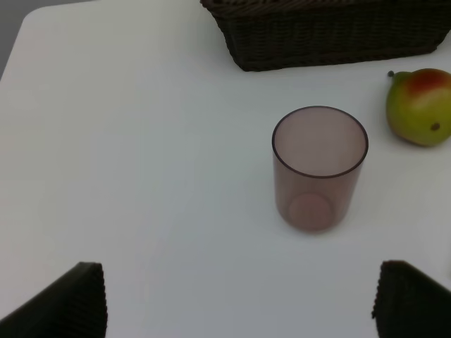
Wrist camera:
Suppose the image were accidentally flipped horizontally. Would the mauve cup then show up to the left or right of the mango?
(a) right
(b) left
a
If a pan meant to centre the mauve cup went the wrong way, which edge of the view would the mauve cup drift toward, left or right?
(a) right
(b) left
a
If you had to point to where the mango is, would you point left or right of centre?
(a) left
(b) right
b
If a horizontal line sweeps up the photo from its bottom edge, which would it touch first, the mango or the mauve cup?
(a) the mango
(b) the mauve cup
b
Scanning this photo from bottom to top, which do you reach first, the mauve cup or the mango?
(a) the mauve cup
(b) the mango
a
